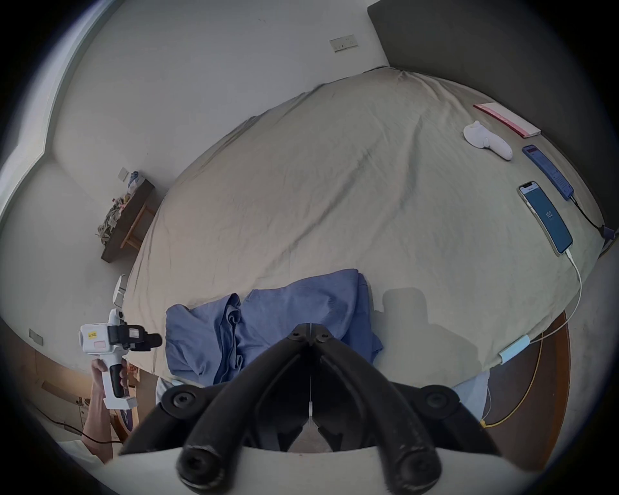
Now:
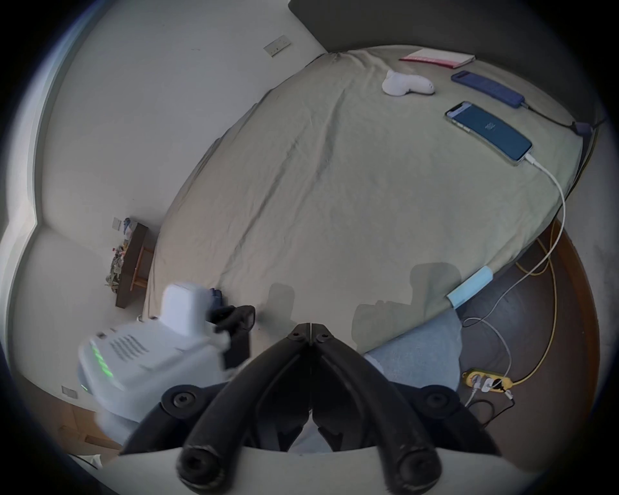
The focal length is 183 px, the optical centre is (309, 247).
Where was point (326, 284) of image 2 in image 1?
[406, 327]
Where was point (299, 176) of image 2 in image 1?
[375, 195]
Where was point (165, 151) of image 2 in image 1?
[196, 113]
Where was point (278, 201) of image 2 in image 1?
[348, 216]
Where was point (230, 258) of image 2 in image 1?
[272, 262]
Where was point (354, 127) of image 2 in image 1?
[438, 165]
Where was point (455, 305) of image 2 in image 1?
[502, 362]
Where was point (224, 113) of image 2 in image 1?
[269, 93]
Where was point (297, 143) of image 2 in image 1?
[369, 155]
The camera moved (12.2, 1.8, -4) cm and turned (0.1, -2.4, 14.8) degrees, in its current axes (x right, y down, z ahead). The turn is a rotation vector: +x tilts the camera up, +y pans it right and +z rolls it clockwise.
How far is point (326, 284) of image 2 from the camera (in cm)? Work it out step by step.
Match in image 1: (406, 327)
Lens distortion: too large to triangulate
Depth: about 21.9 cm
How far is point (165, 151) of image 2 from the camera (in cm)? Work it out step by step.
Match in image 1: (196, 113)
Lens distortion: too large to triangulate
Depth: about 104.3 cm
